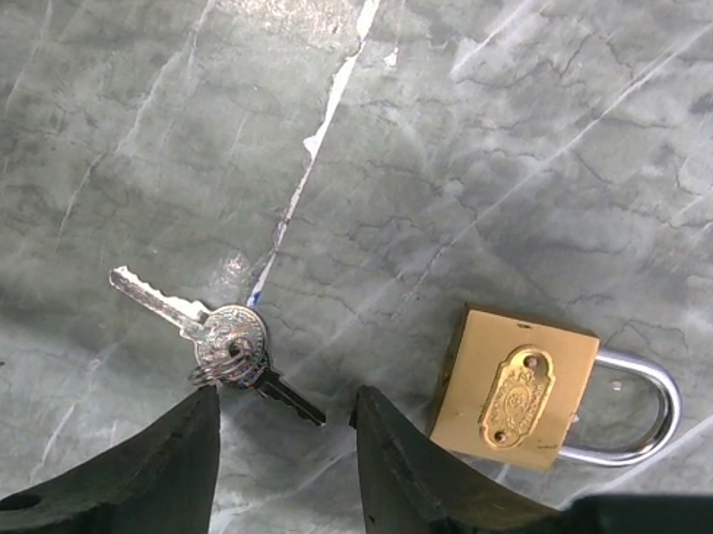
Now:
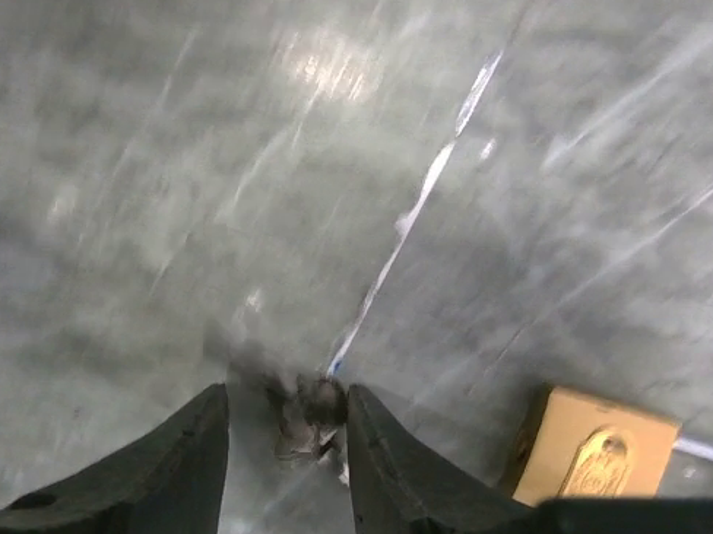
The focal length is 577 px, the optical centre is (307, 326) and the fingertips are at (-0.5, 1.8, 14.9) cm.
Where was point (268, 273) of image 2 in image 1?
[177, 205]
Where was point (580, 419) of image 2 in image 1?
[499, 338]
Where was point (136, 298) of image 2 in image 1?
[46, 240]
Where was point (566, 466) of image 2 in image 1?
[488, 385]
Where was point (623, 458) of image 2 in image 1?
[544, 374]
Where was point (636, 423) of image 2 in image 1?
[556, 340]
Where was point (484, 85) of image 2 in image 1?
out of view
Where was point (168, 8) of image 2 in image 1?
out of view
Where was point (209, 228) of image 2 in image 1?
[112, 161]
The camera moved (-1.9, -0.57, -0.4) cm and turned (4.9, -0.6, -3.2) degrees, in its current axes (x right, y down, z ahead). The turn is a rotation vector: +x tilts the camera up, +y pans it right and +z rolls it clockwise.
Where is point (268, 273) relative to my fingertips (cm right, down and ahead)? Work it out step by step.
In image 1: (177, 205)
Lens distortion: small
With the camera's turn undone = (177, 205) rotated by (-4.9, 0.6, 3.2) degrees = (191, 249)
Parallax in x = 191 - 268 = -77 px
Pixels from centre = 191 - 307 = -116 px
Depth = (focal length × move right - pixels from centre × move ahead) / parallax = (577 × (-1.9) - (-116) × (-0.4)) / (-77) = (-1096.3 - 46.4) / (-77) = -1142.7 / (-77) = 14.8 cm
Right of the camera = (x - centre x) × depth / focal length = (268 - 307) × 14.8 / 577 = -1.0 cm
Down from the camera = (y - centre y) × depth / focal length = (273 - 326) × 14.8 / 577 = -1.4 cm
From the fingertips = (right, down, depth) - fingertips = (-1.0, -1.4, 14.8) - (-0.5, 1.8, 14.9) = (-0.5, -3.2, -0.1) cm
If I closed now, would that point be between the fingertips? no
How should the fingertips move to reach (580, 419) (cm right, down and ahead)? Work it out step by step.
In image 1: (499, 338)
Lens distortion: small
With the camera's turn undone = (499, 338) rotated by (-4.9, 0.6, 3.2) degrees = (505, 399)
Parallax in x = 505 - 580 = -75 px
Pixels from centre = 505 - 307 = 198 px
Depth = (focal length × move right - pixels from centre × move ahead) / parallax = (577 × (-1.9) - 198 × (-0.4)) / (-75) = (-1096.3 - (-79.2)) / (-75) = -1017.1 / (-75) = 13.6 cm
Right of the camera = (x - centre x) × depth / focal length = (580 - 307) × 13.6 / 577 = 6.4 cm
Down from the camera = (y - centre y) × depth / focal length = (419 - 326) × 13.6 / 577 = 2.2 cm
From the fingertips = (right, down, depth) - fingertips = (6.4, 2.2, 13.6) - (-0.5, 1.8, 14.9) = (6.9, 0.4, -1.3) cm
If I closed now, would that point be between the fingertips? no
